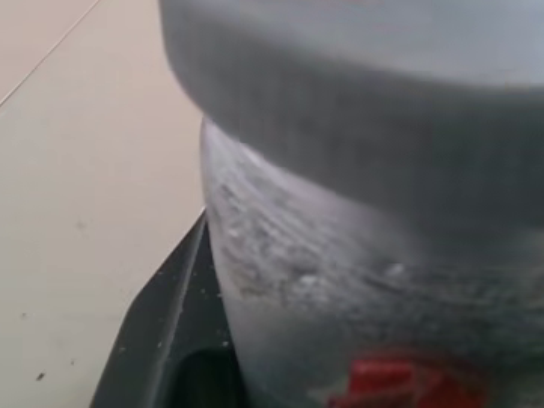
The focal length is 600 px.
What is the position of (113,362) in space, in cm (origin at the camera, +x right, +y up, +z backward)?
(-1.6, -1.6, -6.5)

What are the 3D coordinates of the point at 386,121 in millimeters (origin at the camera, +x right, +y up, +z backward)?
(10, 7, -49)

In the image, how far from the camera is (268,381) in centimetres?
6.2

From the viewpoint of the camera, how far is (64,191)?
308 mm

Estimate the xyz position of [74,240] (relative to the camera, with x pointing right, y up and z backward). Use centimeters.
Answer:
(-8.9, -1.6, -28.3)

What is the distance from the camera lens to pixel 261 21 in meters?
0.051

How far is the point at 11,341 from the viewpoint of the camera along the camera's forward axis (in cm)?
24.5

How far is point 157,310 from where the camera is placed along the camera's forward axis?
0.226ft

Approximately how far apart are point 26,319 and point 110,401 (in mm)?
208

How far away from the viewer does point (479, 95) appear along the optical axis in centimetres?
4.6

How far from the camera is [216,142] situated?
0.064 meters

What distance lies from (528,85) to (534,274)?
0.069 feet

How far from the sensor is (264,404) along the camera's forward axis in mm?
64

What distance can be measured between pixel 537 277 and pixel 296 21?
34mm

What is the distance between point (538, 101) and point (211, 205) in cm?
3.4

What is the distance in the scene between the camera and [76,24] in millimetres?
450
